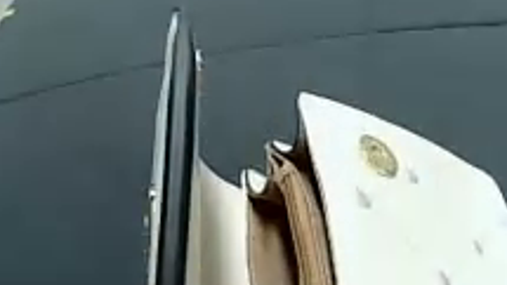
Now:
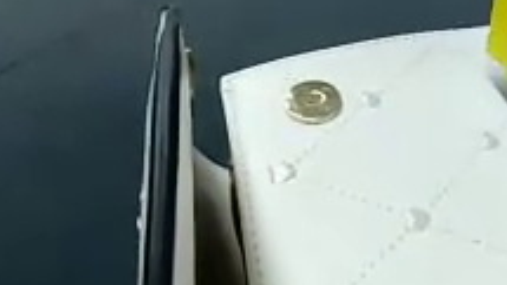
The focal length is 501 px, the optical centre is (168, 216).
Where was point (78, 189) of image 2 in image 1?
[98, 228]
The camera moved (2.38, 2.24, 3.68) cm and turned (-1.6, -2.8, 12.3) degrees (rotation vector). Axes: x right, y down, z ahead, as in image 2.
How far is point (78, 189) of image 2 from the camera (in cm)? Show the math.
Same point in image 1: (98, 228)
Lens distortion: small
Without the rotation = (98, 228) rotated by (1.6, 2.8, -12.3) degrees = (125, 226)
Parallax in x = 125 − 78 = 47 px
Pixels from centre = 125 − 168 = -43 px
Depth = (focal length × move right − pixels from centre × move ahead) / parallax = (501 × 2.38 − (-43) × 3.68) / 47 = (1192.38 − (-158.24)) / 47 = 1350.62 / 47 = 28.7 cm
